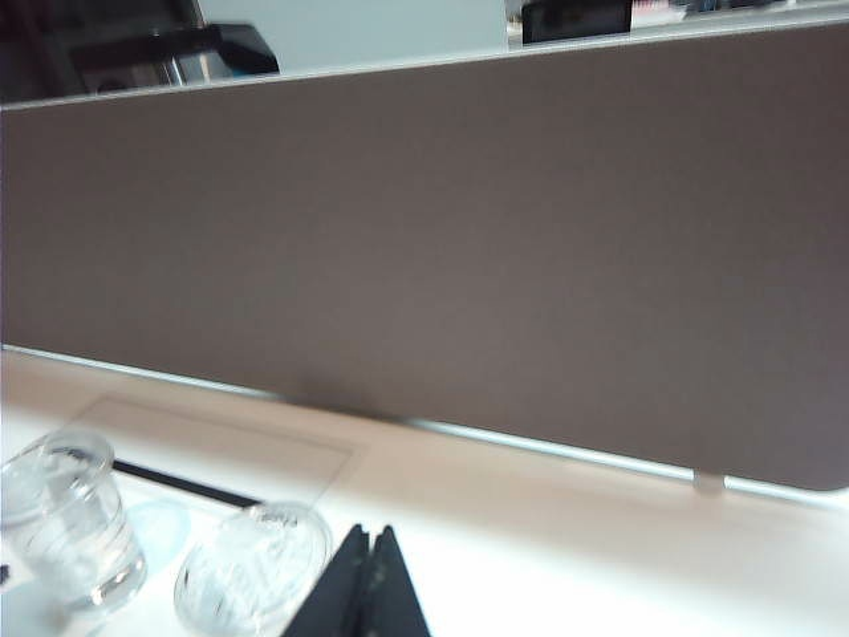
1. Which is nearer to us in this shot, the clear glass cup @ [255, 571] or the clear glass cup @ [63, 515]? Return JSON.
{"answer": "clear glass cup @ [255, 571]"}
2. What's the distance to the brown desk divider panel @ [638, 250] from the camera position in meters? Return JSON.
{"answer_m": 0.410}
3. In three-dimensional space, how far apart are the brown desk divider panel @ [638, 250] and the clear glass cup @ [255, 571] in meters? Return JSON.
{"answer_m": 0.319}
